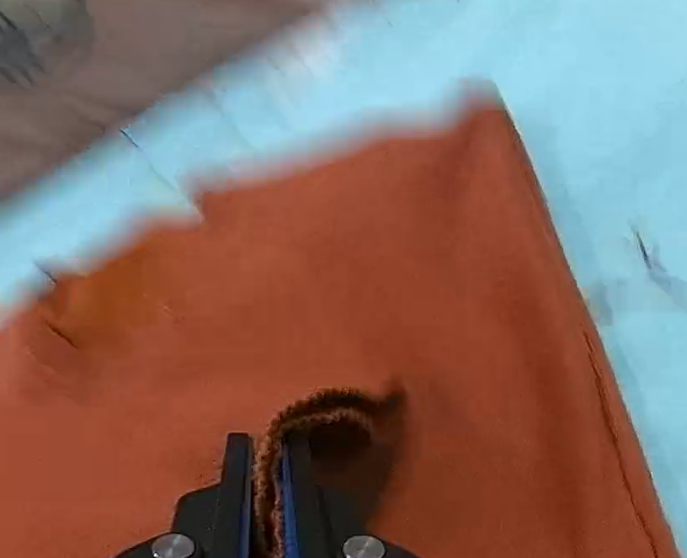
Between the surface at 71,381 and the surface at 615,252, the more distant from the lens is the surface at 71,381.
Relative to the camera, the surface at 575,153 sits at a depth of 21 centimetres.
The estimated depth of the surface at 521,511 from the camera is 14 centimetres.
